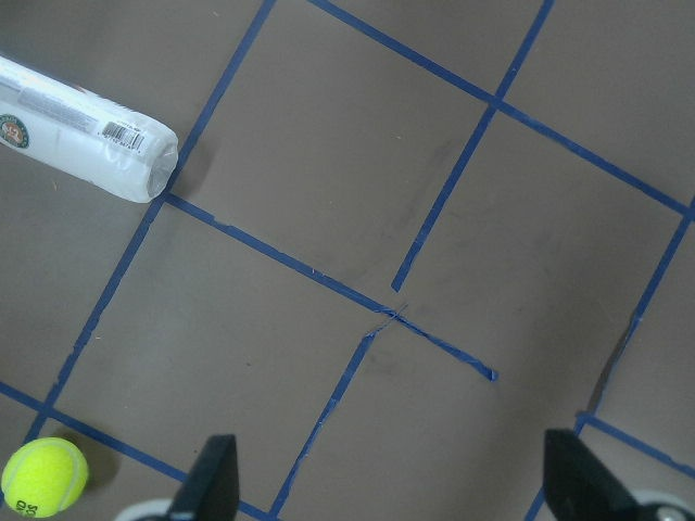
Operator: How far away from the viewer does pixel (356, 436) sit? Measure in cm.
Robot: The camera is 50.3 centimetres from pixel (356, 436).
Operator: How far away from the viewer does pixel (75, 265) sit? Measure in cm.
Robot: The camera is 48.2 centimetres from pixel (75, 265).
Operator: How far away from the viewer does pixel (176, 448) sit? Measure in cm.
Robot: The camera is 49.1 centimetres from pixel (176, 448).
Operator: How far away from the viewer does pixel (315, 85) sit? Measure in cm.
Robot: The camera is 49.3 centimetres from pixel (315, 85).
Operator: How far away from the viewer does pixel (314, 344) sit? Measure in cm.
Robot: The camera is 49.8 centimetres from pixel (314, 344).
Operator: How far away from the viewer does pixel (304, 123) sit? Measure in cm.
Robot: The camera is 49.3 centimetres from pixel (304, 123).
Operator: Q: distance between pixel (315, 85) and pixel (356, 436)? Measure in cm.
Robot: Just about 35.0 centimetres.
